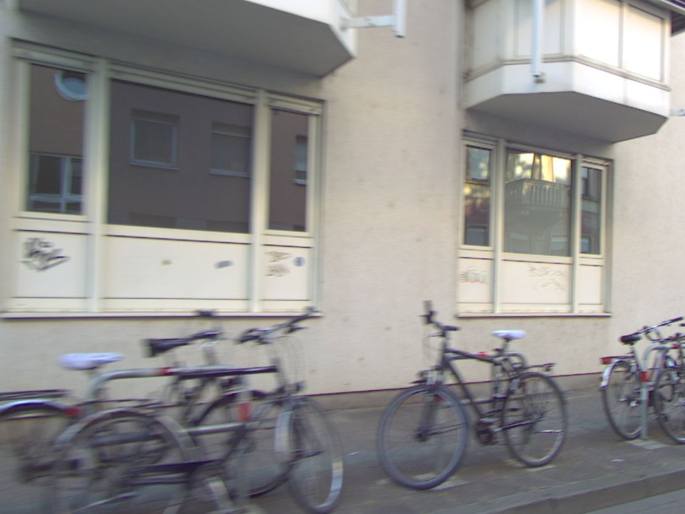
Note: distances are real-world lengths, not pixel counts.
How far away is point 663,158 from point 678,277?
1782mm

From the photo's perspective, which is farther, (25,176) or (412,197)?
(25,176)

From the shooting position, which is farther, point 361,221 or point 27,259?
point 361,221

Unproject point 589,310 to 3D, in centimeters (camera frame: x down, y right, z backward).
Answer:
(71, 342, -796)

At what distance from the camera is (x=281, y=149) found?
9.17 meters

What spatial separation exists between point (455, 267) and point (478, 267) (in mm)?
375

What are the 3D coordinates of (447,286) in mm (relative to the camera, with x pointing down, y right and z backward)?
(328, 1236, -6809)

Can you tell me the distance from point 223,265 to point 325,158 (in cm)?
148

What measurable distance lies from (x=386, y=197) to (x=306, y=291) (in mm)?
1322

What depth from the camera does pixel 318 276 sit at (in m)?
6.06

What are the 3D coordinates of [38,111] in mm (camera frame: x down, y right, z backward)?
(-1905, -4163, -8440)

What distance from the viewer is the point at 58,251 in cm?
509

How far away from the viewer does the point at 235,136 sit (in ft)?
18.8

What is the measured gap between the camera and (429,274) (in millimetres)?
6685

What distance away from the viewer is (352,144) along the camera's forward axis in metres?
6.23

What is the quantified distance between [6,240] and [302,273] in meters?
2.59

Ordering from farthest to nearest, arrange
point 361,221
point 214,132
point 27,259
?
point 361,221 → point 214,132 → point 27,259

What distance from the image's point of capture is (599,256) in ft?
26.8

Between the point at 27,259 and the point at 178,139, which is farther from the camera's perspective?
the point at 178,139

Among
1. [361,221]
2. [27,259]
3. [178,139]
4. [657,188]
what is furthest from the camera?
[178,139]

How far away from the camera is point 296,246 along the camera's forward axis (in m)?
6.08

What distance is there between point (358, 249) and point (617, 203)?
169 inches

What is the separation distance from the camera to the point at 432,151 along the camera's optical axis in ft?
22.0
